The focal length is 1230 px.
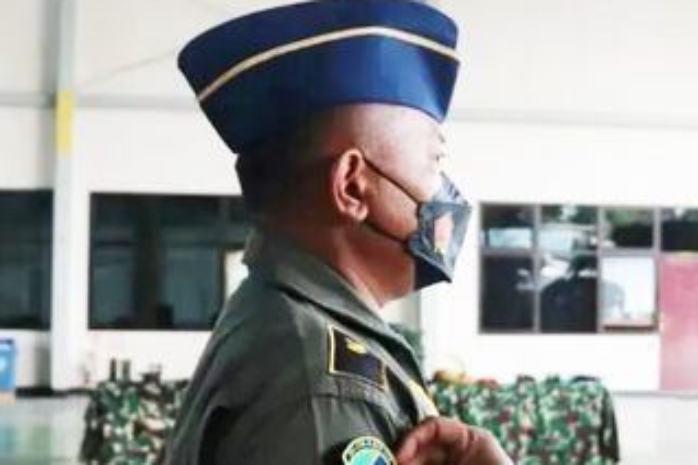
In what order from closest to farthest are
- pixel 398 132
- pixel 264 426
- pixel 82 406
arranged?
pixel 264 426, pixel 398 132, pixel 82 406

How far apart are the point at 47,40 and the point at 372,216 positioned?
14568mm

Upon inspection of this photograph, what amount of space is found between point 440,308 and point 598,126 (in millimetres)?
3089

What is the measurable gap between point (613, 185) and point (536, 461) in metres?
7.21

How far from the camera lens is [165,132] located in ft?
49.9

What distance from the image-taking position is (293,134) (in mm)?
1318

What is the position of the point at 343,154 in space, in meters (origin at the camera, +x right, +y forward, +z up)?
(0.00, 1.30, 0.08)

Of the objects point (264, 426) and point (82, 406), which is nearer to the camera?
point (264, 426)

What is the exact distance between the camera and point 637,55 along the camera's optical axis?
1559 cm

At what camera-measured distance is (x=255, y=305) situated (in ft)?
4.09

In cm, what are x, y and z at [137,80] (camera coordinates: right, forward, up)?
(-253, 1524, 184)

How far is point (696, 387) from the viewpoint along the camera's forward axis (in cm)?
1547

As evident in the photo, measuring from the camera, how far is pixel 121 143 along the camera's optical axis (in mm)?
15138

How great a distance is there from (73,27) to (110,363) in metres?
4.00

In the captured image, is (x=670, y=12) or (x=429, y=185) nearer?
(x=429, y=185)

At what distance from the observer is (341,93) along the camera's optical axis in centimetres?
129

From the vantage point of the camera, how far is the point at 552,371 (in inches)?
601

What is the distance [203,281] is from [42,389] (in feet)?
7.38

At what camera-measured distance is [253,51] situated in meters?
1.30

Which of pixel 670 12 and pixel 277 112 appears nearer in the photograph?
pixel 277 112

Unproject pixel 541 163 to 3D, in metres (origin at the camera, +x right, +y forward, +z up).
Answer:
(2.42, 15.38, 0.87)

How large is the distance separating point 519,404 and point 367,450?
7938 millimetres

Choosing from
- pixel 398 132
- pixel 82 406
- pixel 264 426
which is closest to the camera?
pixel 264 426
